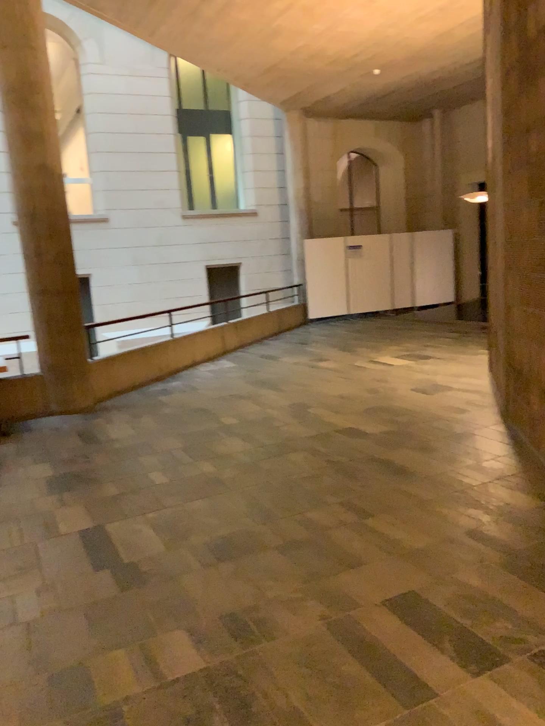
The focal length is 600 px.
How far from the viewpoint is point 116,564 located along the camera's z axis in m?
3.27

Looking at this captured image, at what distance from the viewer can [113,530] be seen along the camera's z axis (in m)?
3.70

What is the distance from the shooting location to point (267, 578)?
3.00m

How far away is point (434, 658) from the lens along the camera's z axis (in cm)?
234

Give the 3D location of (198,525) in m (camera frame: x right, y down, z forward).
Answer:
(-0.46, 1.00, 3.69)

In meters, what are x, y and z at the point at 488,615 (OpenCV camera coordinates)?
(0.91, 1.08, 2.57)

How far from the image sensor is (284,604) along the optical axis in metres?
2.77

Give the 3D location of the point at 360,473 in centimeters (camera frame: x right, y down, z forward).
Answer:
(62, 81, 434)

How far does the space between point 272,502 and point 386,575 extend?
1159mm

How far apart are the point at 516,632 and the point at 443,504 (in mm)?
1270

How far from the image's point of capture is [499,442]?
4676 mm

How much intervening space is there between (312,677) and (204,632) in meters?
0.55

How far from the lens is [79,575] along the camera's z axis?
3188 mm

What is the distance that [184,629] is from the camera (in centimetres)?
263

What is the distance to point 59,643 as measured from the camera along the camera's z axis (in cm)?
262
